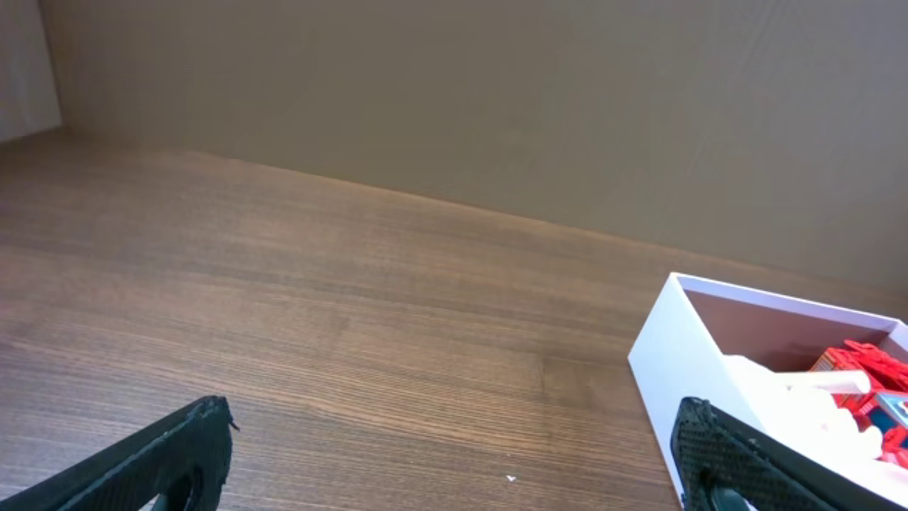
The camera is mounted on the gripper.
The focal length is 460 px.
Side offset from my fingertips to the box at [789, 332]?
Right 10.8 in.
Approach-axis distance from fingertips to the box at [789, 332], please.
About 9.4 in.
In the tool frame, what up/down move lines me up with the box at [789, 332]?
Down 5.9 in.
